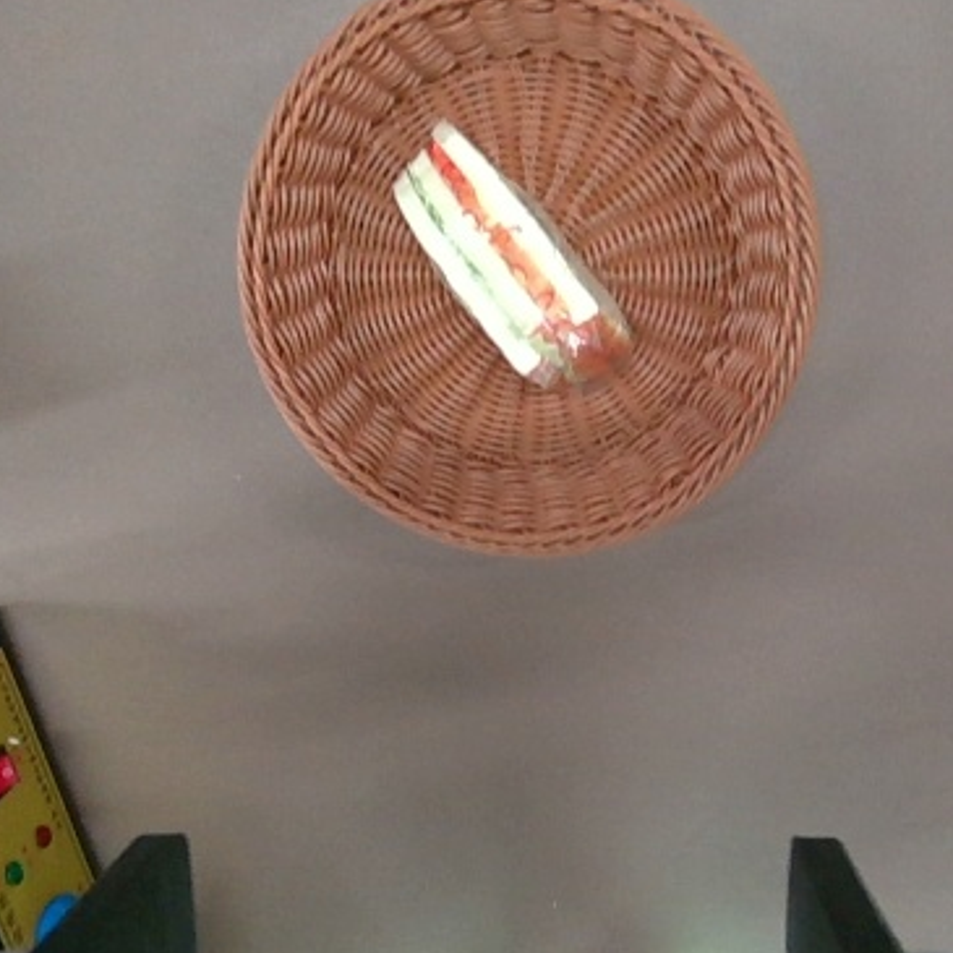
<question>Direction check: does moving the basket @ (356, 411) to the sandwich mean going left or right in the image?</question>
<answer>Right</answer>
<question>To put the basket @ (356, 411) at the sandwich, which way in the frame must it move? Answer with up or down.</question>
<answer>Up</answer>
